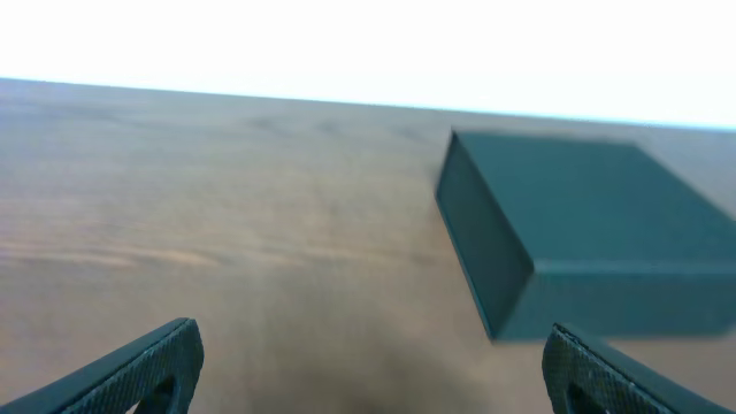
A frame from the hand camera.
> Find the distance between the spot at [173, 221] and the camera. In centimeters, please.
32.9 centimeters.
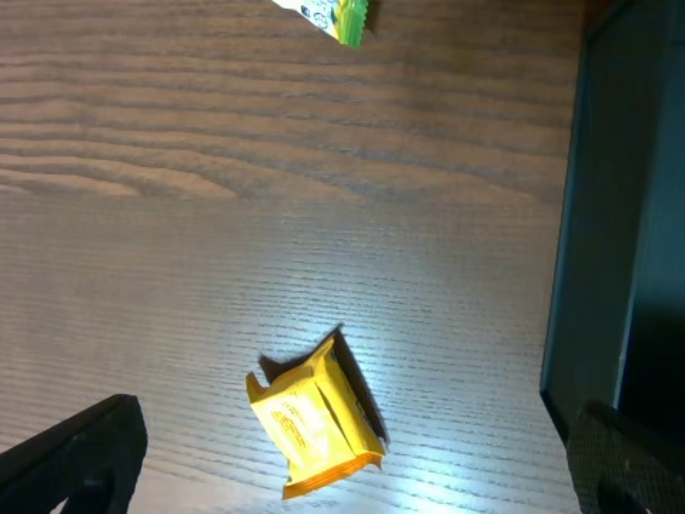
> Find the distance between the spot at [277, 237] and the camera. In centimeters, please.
26.1 centimeters.
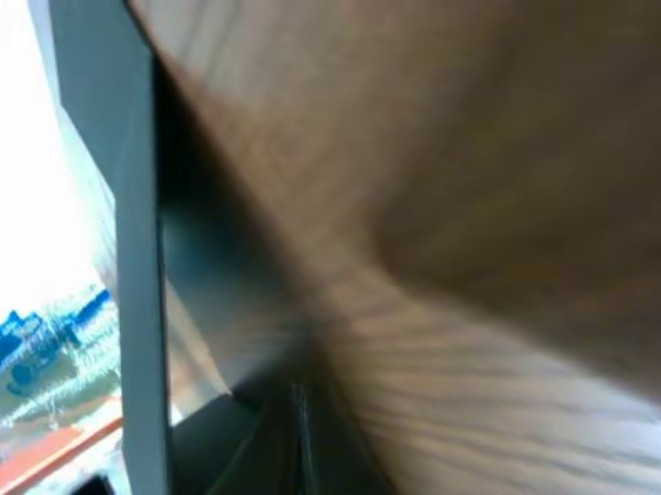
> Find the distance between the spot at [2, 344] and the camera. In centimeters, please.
106.1 centimeters.
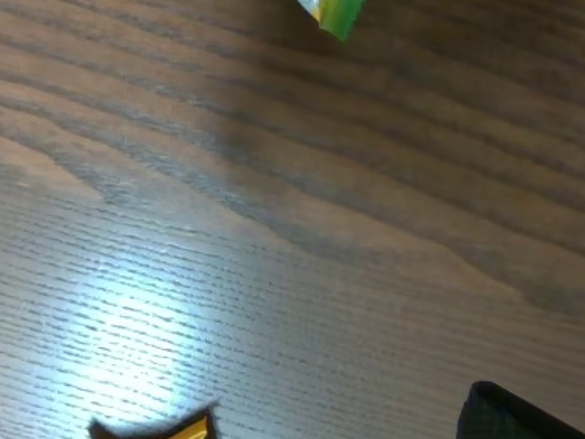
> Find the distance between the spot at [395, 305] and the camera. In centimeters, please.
19.6 centimeters.
